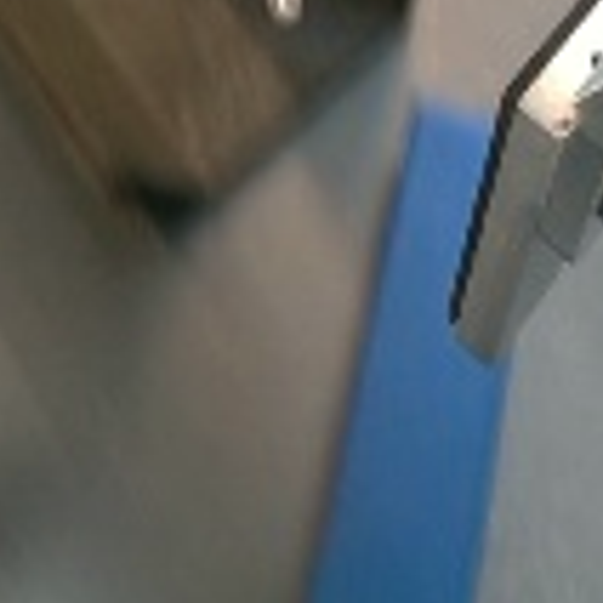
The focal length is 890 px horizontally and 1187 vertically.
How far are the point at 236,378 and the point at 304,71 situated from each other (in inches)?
2.71

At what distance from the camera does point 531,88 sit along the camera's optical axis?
107 millimetres

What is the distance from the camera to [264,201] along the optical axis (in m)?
0.23

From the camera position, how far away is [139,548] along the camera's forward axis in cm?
20.0

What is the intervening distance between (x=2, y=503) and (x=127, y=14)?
0.11 meters

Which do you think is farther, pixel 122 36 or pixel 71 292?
pixel 122 36

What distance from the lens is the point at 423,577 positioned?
7.17 inches

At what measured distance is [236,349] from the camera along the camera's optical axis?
22.0 cm

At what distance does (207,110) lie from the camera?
0.23 m

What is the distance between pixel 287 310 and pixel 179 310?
0.089 feet

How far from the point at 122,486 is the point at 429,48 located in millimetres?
129

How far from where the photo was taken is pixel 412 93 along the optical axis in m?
0.25

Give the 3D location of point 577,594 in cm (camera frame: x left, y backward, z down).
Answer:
(-6.1, -20.5, 4.9)

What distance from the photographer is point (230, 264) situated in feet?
0.75

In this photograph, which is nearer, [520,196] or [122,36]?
[520,196]

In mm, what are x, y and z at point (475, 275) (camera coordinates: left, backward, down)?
(-25, -130, -3)

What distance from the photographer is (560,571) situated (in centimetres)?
20.6

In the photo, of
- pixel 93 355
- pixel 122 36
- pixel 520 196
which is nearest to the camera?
pixel 520 196

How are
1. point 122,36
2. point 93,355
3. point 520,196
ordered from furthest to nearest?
1. point 122,36
2. point 93,355
3. point 520,196

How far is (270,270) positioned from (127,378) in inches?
1.65

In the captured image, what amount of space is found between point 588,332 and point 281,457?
0.08m

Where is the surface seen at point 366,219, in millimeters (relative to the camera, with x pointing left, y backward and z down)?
(-17, -236, -17)
